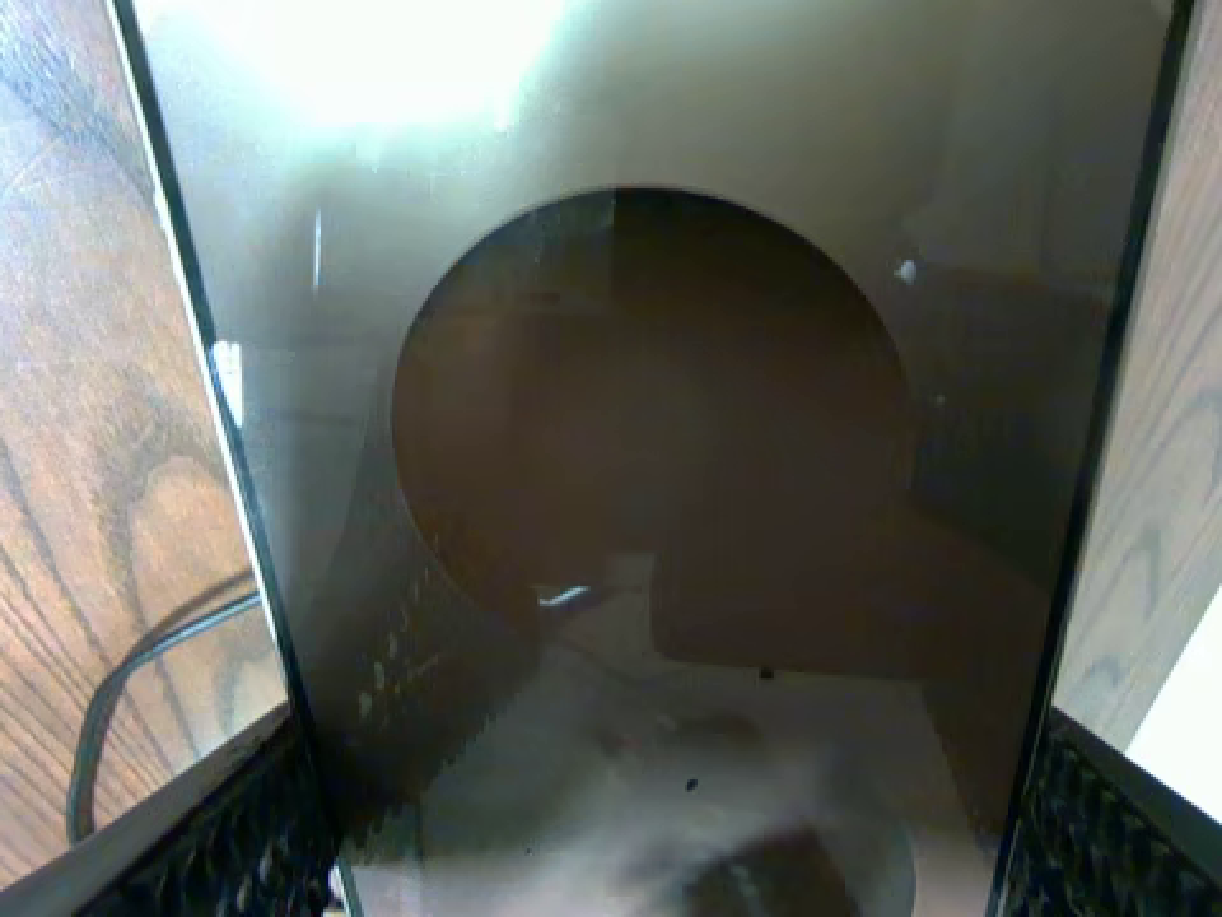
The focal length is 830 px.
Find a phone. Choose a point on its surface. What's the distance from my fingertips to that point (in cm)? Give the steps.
Where the fingertips would meet: at (680, 752), depth ≈ 9.5 cm
Phone: at (658, 271), depth ≈ 7.2 cm
Ahead = object depth − fingertip depth = 7.2 − 9.5 = -2.3 cm
Right of the fingertips ≈ -0.2 cm
Down from the fingertips ≈ -5.0 cm
Straight-line distance = √(ahead² + right² + down²) = √((-2.3)² + (-0.2)² + (-5.0)²) = 5.5 cm
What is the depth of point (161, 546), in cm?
27.5
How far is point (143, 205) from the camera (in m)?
0.214
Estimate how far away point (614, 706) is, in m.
0.090
